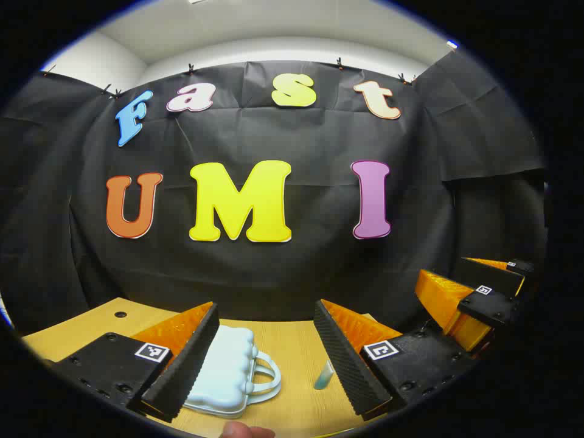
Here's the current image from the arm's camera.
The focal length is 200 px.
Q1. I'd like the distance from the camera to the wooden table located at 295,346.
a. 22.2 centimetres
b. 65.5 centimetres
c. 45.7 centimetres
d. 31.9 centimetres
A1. c

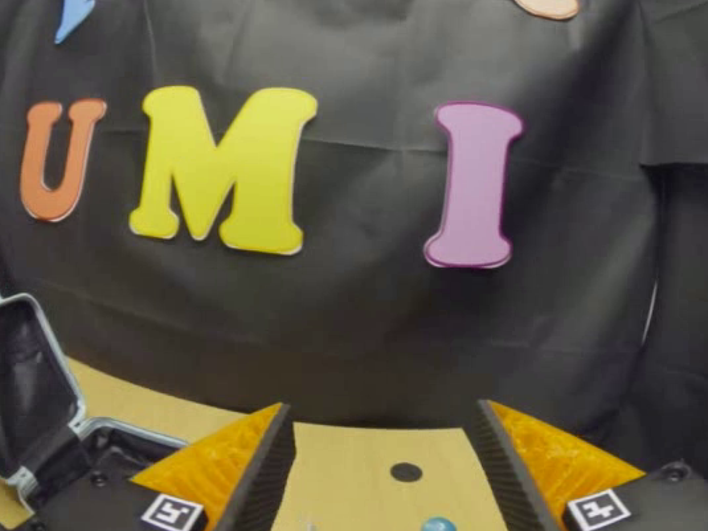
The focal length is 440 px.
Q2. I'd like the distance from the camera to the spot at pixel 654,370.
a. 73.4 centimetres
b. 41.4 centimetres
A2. a

